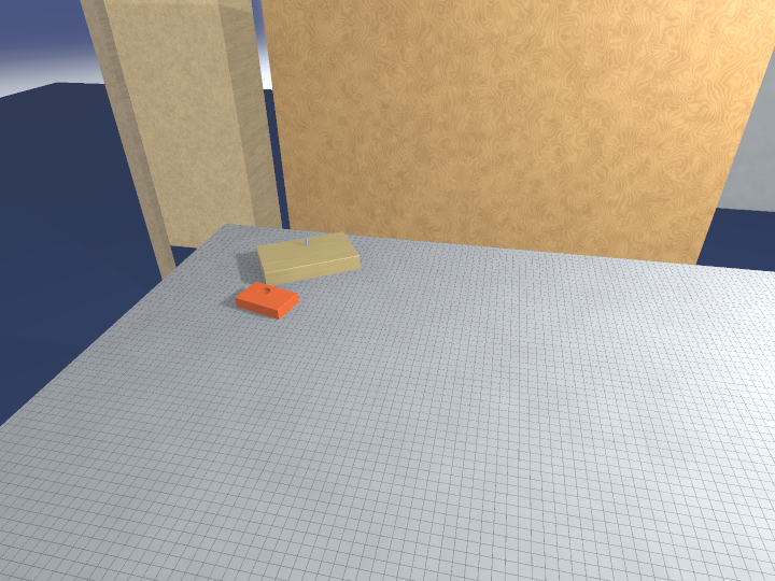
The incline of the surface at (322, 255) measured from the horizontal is 0°.
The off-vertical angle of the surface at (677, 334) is 90°.
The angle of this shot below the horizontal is 33°.
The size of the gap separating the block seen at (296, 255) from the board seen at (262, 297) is 1.3 centimeters.
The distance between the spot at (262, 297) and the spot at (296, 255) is 10.3 centimeters.
